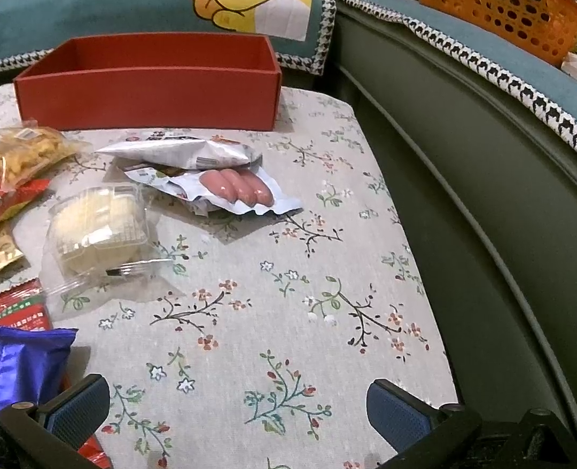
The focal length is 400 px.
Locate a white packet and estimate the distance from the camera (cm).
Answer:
(183, 151), 31.3 cm

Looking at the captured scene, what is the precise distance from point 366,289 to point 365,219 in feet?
0.26

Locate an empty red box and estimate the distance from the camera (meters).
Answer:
(145,90), 0.362 meters

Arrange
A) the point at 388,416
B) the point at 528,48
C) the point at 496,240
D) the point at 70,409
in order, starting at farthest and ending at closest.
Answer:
the point at 528,48, the point at 496,240, the point at 388,416, the point at 70,409

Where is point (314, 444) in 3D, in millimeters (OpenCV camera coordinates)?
(16, 107, 186)

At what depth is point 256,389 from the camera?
8.08 inches

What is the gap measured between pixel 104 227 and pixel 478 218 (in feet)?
1.09

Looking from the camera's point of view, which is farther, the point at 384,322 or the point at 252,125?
the point at 252,125

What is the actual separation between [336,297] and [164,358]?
118 millimetres

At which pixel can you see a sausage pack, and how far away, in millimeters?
(241, 186), 306 millimeters

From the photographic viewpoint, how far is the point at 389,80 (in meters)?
0.54

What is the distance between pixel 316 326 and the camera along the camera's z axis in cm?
24.4

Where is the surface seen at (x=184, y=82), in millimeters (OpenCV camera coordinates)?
(-97, -152, 364)

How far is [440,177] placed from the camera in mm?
428

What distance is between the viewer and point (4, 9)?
1.685ft

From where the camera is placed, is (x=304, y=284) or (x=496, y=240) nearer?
(x=304, y=284)

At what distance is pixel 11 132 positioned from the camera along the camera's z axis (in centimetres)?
31.5

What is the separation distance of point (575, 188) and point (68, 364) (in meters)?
0.36

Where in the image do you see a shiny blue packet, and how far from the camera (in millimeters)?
(12, 367), 155 millimeters

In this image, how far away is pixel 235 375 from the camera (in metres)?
0.21

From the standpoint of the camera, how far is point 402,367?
0.754 ft
